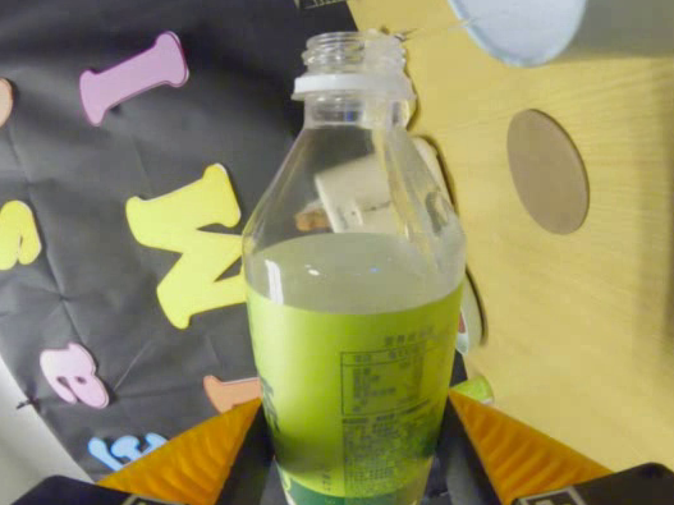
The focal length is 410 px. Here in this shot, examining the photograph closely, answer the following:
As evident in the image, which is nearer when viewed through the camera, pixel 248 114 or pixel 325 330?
pixel 325 330

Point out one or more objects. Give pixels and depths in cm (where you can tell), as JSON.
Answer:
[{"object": "bottle", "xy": [352, 325], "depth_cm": 9.3}, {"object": "coaster", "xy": [548, 171]}]

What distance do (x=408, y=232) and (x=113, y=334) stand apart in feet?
3.250

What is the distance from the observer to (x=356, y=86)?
98mm

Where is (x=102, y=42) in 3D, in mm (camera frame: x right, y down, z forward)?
(-551, -540, 711)

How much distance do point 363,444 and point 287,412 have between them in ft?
0.078

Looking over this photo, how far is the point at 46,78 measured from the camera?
28.73 inches

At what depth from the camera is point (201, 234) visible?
0.810m

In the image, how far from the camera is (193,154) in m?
0.771

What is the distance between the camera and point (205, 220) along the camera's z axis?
80.3 centimetres

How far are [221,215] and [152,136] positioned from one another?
24.7cm

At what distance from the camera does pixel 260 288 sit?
0.335 feet

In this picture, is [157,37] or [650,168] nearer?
[650,168]

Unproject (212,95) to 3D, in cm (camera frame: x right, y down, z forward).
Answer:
(-25.1, -35.5, 73.9)

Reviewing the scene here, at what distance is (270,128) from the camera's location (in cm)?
75.1

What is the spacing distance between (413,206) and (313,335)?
43 mm

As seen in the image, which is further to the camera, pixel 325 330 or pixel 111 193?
pixel 111 193

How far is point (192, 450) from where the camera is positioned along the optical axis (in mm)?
103
